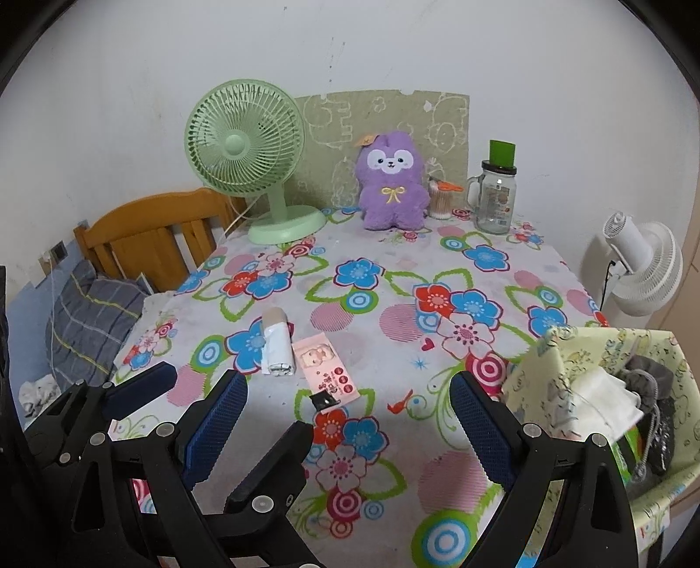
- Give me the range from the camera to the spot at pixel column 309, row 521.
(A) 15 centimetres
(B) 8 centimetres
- (A)
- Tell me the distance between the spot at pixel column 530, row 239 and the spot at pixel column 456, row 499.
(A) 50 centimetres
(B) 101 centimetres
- (A)
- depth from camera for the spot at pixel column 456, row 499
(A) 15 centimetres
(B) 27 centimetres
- (A)
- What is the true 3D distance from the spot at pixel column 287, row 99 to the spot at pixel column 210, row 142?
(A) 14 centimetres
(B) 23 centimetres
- (A)
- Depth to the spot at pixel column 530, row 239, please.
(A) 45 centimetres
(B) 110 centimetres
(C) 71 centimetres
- (A)
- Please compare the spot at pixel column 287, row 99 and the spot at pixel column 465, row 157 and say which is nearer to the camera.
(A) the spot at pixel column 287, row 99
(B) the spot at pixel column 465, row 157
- (A)
